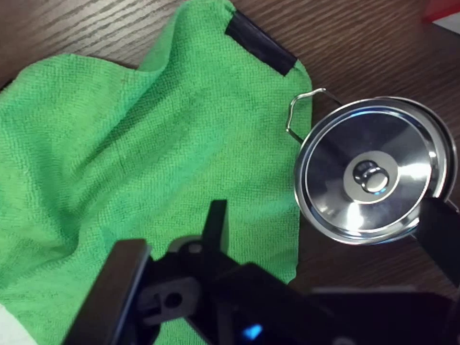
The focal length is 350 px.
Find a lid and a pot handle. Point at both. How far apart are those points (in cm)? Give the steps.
Lid: at (377, 163), depth: about 22.9 cm
Pot handle: at (321, 90), depth: about 24.2 cm
Gap across the image: about 6.1 cm
Depth gap = 24.2 - 22.9 = 1.3 cm
Straight-line distance = sqrt(gap across the image^2 + depth gap^2) = sqrt(6.1^2 + 1.3^2) = 6.2 cm
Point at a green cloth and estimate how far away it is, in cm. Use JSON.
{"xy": [104, 147], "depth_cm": 25.0}
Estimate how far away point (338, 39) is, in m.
0.233
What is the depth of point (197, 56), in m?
0.231
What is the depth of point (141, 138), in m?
0.249
